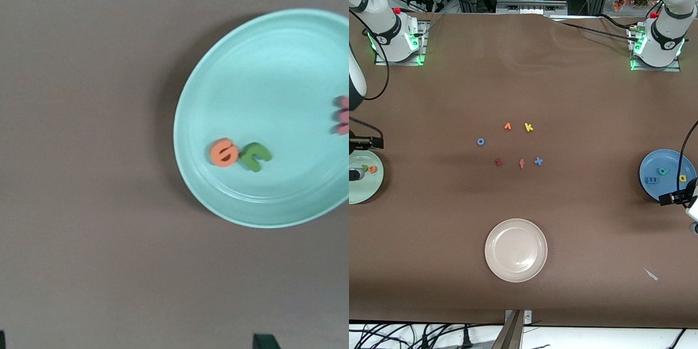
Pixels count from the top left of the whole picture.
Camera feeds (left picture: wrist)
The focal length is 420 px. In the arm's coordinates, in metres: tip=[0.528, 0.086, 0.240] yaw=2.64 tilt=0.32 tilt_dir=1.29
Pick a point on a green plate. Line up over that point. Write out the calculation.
Green plate: pixel (288, 70)
Going straight down, the gripper lands at: (125, 143)
Gap right in the picture: about 0.145 m
Gap up in the picture: about 0.065 m
Picture right, in the arm's axes = (cos(yaw), sin(yaw)) = (cos(2.64), sin(2.64)) = (-0.877, 0.481)
Picture up, in the arm's axes = (-sin(yaw), cos(yaw)) = (-0.481, -0.877)
Move = gap right * picture right + gap up * picture up = 0.145 * (-0.877, 0.481) + 0.065 * (-0.481, -0.877) = (-0.158, 0.013) m
Target = tip + move = (0.528, 0.086) + (-0.158, 0.013) = (0.370, 0.099) m
Length of the move = sqrt((-0.158)^2 + 0.013^2) = 0.159 m
Lined up already (within 0.02 m)? 0.159 >= 0.02, so no
